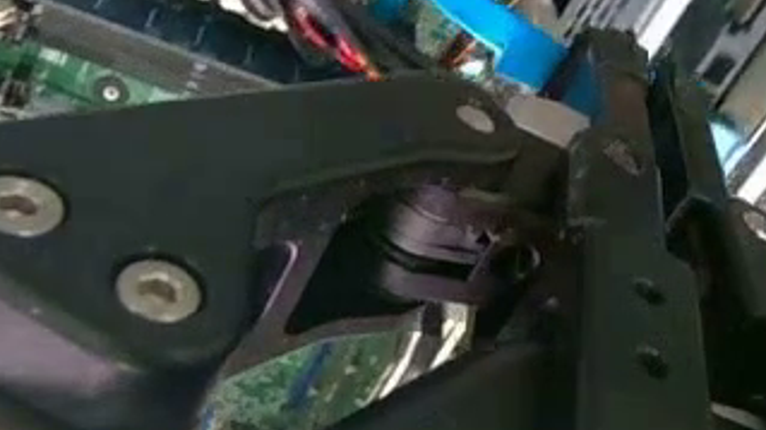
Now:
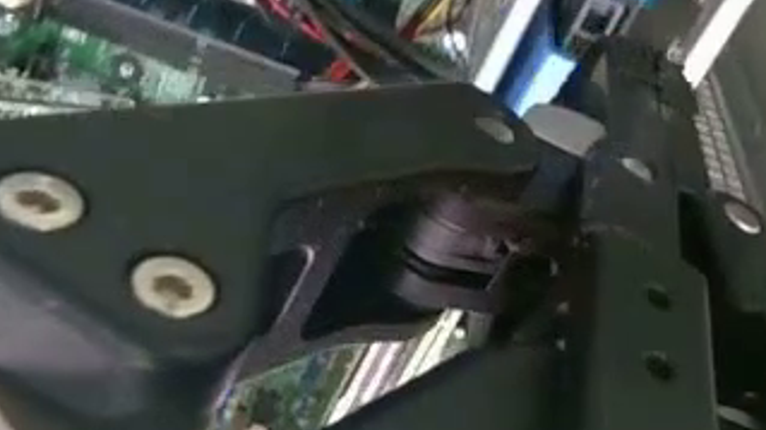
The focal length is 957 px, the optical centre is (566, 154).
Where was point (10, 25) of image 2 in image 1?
out of view
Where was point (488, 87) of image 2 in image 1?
hidden
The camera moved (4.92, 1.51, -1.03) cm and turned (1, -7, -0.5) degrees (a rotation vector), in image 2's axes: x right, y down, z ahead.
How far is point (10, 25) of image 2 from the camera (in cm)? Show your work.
In image 1: out of view, so can't triangulate
Depth by eye ≈ 34.1 cm
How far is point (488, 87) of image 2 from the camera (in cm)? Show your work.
In image 1: hidden, so can't triangulate
Depth by eye ≈ 22.1 cm
